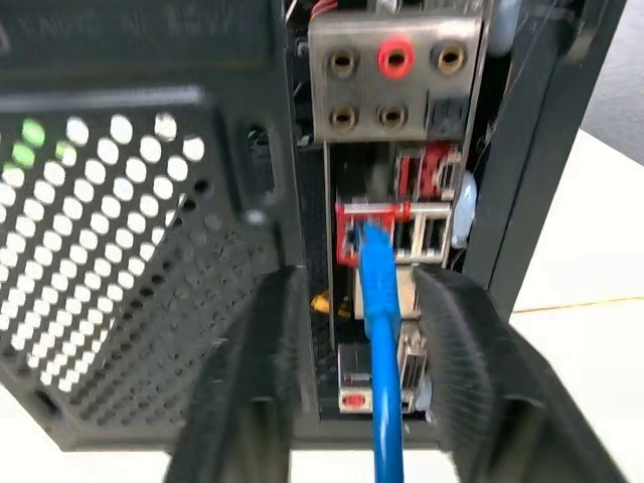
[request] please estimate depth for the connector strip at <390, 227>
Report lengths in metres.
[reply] About 0.123 metres.
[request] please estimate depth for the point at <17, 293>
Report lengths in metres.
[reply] About 0.135 metres.
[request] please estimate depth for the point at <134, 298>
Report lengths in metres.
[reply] About 0.138 metres.
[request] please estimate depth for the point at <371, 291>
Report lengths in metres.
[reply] About 0.098 metres.
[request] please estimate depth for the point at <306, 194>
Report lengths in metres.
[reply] About 0.117 metres.
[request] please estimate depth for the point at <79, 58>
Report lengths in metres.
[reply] About 0.092 metres.
